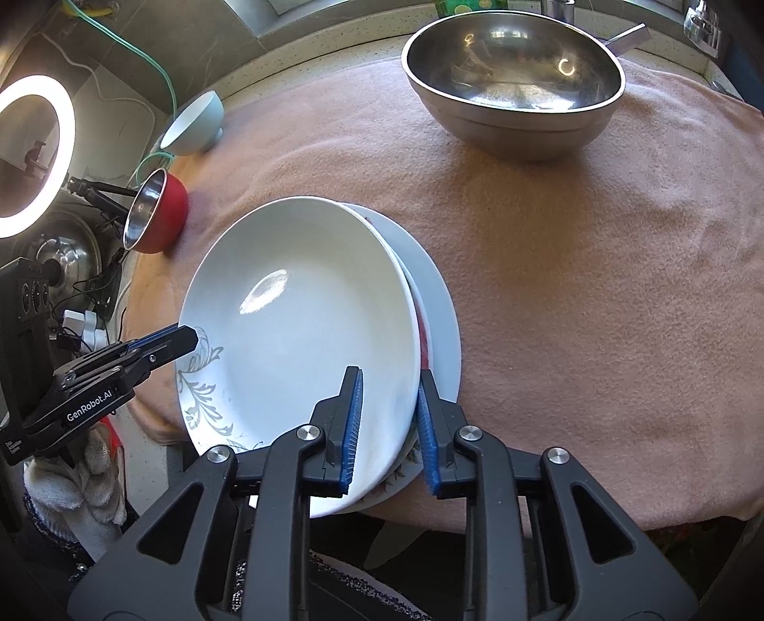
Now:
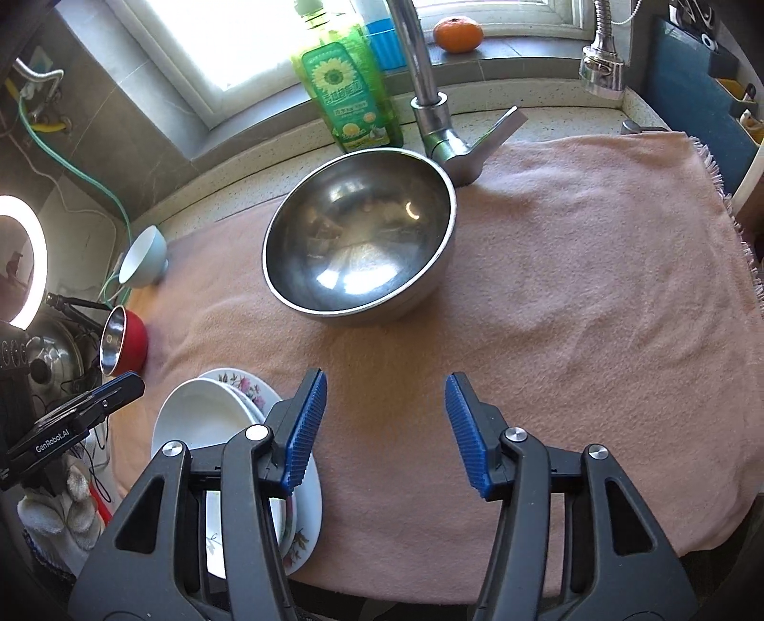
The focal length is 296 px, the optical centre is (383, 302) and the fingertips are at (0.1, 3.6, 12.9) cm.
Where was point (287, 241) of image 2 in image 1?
[432, 59]
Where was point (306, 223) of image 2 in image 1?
[455, 49]
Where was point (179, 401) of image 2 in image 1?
[230, 243]
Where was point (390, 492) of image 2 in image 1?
[538, 371]
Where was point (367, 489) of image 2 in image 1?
[508, 367]
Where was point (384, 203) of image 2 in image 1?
[536, 60]
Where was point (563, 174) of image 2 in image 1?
[671, 99]
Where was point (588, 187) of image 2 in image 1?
[691, 116]
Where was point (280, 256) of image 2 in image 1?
[423, 69]
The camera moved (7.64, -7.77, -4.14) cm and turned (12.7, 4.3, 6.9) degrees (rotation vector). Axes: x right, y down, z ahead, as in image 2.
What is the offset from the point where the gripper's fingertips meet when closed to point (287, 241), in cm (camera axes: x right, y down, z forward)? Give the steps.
Same point in image 1: (432, 59)
Lens distortion: too large to triangulate
Estimated depth ≈ 22.6 cm
Right of the camera ≈ -7.8 cm
Down from the camera ≈ -4.9 cm
From the fingertips = (right, down, depth) - fingertips = (-7.8, -4.9, 22.6) - (0.1, 3.6, 12.9) = (-7.9, -8.5, 9.7) cm
If I closed now, would that point be between the fingertips? no
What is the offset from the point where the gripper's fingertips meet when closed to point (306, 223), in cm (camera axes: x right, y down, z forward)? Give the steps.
Same point in image 1: (455, 49)
Lens distortion: too large to triangulate
Estimated depth ≈ 23.4 cm
Right of the camera ≈ -6.4 cm
Down from the camera ≈ -6.6 cm
From the fingertips = (right, down, depth) - fingertips = (-6.4, -6.6, 23.4) - (0.1, 3.6, 12.9) = (-6.5, -10.2, 10.5) cm
If I closed now, would that point be between the fingertips? no
